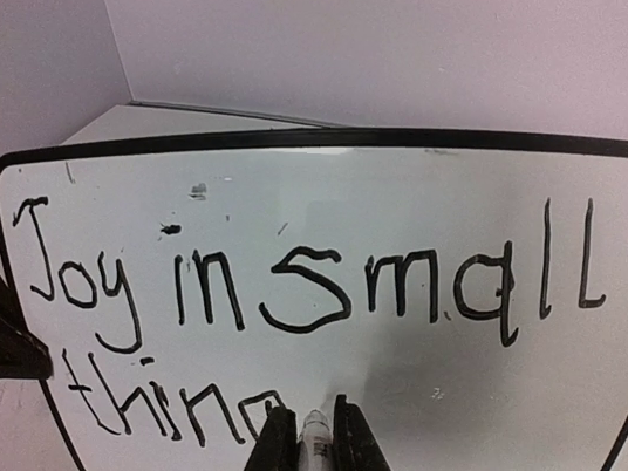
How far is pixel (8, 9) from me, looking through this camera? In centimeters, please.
45.3 cm.
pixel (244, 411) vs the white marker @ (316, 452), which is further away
Pixel (244, 411).
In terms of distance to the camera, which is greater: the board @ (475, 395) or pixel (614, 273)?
The board @ (475, 395).
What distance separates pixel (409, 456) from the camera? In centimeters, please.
14.4 cm.
